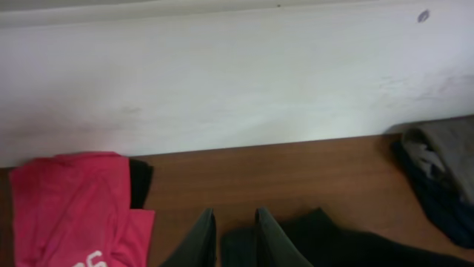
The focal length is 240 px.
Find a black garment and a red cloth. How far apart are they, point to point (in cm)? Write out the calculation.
Black garment: pixel (141, 169), depth ~ 59.4 cm
Red cloth: pixel (79, 229), depth ~ 48.8 cm
Gap across the image ~ 13.7 cm
Depth gap = 59.4 - 48.8 = 10.6 cm
Distance = sqrt(gap across the image**2 + depth gap**2) = sqrt(13.7**2 + 10.6**2) = 17.3 cm
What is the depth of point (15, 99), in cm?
44.5
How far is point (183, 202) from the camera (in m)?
0.552
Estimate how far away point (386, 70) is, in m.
0.468
